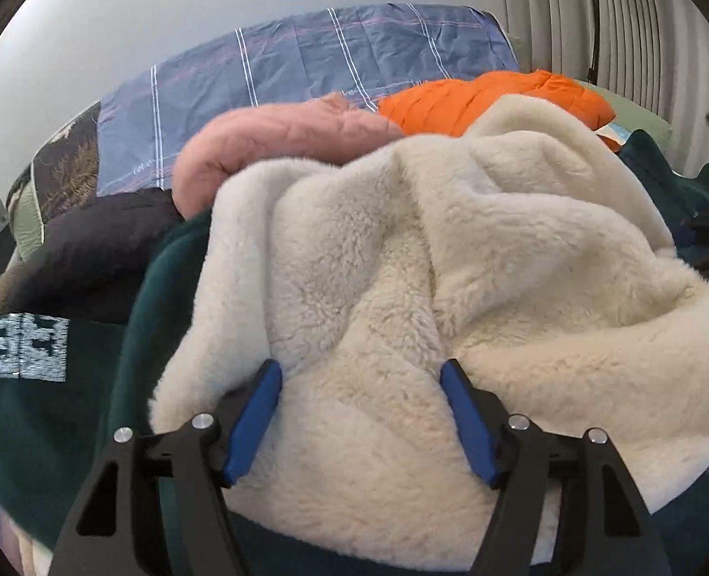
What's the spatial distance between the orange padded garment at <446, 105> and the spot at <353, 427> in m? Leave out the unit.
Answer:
0.360
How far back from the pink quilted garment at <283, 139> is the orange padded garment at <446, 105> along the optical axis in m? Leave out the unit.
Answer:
0.105
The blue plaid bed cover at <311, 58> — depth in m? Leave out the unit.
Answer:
0.696
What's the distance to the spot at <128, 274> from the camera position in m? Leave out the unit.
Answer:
0.185
